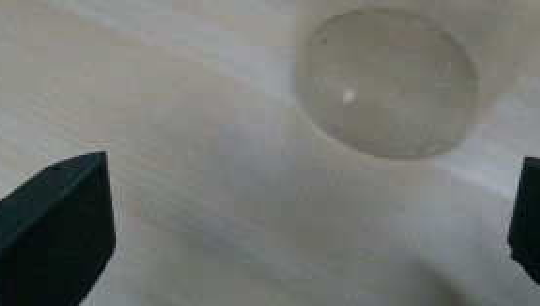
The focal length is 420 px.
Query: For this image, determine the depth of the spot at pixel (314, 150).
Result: 0.127 m
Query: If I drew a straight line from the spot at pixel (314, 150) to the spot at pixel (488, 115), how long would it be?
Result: 0.058 m
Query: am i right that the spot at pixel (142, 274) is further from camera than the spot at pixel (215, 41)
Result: no
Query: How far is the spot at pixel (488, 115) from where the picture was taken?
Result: 0.134 m
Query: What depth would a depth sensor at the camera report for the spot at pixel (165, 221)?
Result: 0.116 m
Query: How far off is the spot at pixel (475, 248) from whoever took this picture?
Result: 0.114 m
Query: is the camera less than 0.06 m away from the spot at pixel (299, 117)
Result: no
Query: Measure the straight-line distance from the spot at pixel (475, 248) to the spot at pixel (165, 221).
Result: 0.085 m
